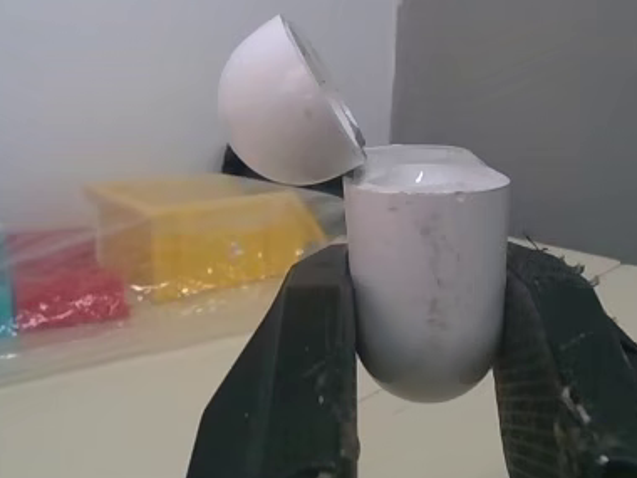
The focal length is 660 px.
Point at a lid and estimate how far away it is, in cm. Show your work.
Location: (292, 131)
Edge pixels: (242, 43), (320, 182)
Apparent size = √((320 - 242)² + (182 - 43)²) = 159 px
Actual size ≈ 1.9 cm
Distance = focal length · actual size / apparent size = 660 · 1.9 / 159 = 7.9 cm
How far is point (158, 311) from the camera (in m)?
0.461
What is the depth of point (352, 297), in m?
0.083
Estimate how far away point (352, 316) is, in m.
0.078
